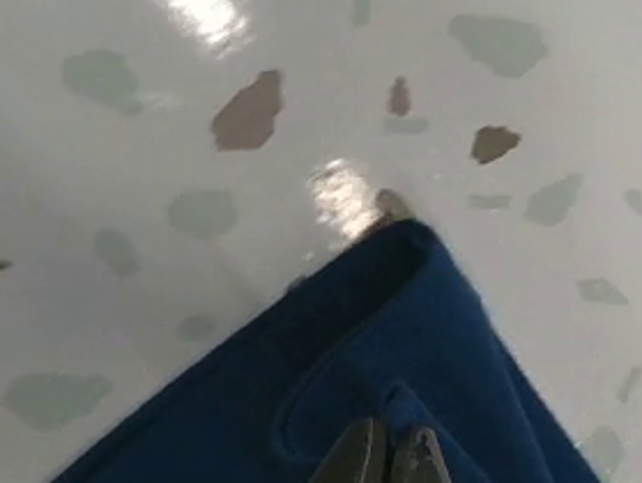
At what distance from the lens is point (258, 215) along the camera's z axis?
204 millimetres

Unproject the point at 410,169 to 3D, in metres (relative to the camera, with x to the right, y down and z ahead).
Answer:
(0.021, -0.017, 0.210)

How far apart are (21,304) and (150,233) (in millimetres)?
30

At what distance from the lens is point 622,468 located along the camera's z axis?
0.749 ft

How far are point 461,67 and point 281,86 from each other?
4.2cm

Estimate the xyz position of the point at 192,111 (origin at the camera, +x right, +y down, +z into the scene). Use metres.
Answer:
(-0.027, -0.028, 0.200)

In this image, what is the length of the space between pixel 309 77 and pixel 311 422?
7.9cm

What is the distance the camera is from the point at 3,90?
19.3 cm

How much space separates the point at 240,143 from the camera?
0.664 feet

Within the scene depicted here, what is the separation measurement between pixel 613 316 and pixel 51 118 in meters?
0.14

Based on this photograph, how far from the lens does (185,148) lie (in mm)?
200

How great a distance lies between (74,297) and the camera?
19.9cm

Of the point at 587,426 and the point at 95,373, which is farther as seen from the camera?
the point at 587,426

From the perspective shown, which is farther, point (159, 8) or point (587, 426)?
point (587, 426)

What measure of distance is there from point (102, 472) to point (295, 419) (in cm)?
4.4

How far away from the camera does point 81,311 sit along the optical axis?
7.85 inches

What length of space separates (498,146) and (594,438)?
0.08 m

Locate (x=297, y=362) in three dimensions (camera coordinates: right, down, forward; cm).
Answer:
(-0.5, 2.8, 20.9)

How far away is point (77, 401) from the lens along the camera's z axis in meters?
0.20

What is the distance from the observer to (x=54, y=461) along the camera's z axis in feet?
0.66
